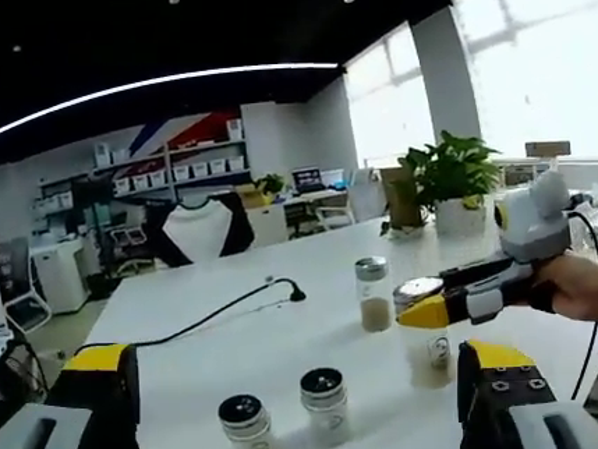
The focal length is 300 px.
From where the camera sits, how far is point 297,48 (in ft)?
12.153

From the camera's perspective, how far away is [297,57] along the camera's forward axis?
4.034 m

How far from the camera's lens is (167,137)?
486.4 cm

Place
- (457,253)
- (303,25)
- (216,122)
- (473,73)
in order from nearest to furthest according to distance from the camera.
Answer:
(457,253) < (473,73) < (303,25) < (216,122)

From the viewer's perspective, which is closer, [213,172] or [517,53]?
[517,53]

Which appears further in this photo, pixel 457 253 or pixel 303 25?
pixel 303 25

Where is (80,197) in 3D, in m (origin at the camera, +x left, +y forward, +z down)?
(2.750, 2.916, -0.326)

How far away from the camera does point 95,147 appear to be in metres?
4.260

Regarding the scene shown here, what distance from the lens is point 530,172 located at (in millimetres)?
1456

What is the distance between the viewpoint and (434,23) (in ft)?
7.357

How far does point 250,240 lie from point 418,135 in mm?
2654

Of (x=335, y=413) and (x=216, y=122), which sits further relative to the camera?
(x=216, y=122)

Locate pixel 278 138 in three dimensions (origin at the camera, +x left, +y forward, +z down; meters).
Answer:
(0.396, 5.364, -1.619)

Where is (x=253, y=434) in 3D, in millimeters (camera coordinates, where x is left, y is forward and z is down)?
(42, 212, 190)

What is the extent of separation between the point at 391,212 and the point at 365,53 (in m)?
3.333

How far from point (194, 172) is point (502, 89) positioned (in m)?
4.674

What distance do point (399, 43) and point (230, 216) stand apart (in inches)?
121.72

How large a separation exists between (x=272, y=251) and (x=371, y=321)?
72.1 centimetres

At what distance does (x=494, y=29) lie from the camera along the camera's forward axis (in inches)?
67.20

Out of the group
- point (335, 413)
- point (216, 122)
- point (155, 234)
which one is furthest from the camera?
point (216, 122)

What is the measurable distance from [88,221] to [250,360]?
12.397ft

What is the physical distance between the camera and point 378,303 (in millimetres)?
466

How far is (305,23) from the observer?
300.6cm
